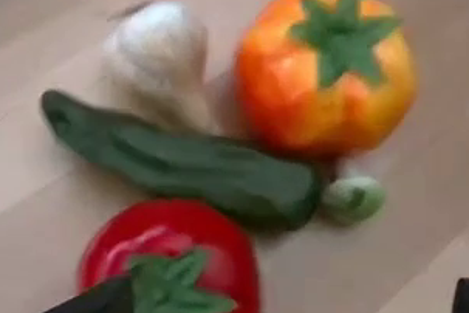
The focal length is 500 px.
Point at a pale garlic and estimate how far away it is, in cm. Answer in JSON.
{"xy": [157, 53], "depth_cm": 20.7}
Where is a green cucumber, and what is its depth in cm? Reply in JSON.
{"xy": [177, 161], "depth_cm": 20.7}
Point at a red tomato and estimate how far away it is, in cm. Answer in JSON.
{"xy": [169, 287], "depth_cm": 16.4}
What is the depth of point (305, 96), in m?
0.199
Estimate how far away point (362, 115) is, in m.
0.204
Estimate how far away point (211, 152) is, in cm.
21.1
